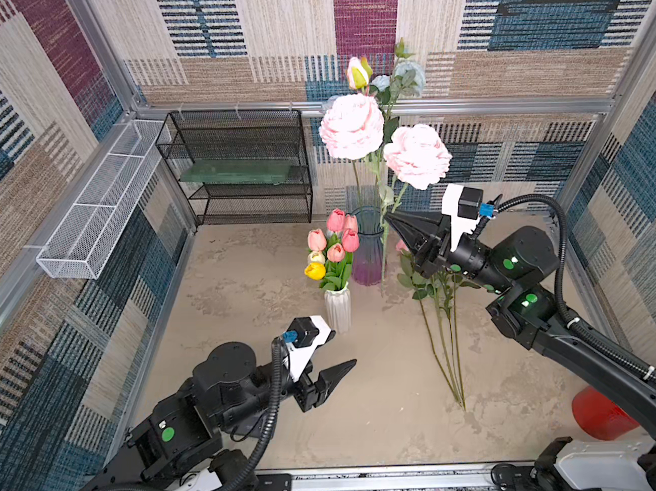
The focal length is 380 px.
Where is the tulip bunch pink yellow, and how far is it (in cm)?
(331, 253), 73.3 cm
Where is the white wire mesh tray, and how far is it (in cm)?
(89, 235), 73.1 cm
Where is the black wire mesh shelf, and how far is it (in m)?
(234, 166), 1.103 m
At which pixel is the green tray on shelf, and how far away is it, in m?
(218, 170), 0.994 m
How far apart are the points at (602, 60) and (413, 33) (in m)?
0.454
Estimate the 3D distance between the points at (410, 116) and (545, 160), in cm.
43.8
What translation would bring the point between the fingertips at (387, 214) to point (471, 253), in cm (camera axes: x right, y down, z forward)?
11.8, 5.8, -2.6
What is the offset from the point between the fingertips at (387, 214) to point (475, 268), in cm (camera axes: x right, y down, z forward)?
12.8, 8.0, -1.4
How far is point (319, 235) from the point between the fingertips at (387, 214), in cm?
20.6
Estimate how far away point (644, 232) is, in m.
0.905
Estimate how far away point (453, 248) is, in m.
0.531
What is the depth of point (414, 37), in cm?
84.4
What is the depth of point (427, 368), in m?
0.915
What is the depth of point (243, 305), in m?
1.049
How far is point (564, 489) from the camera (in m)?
0.652
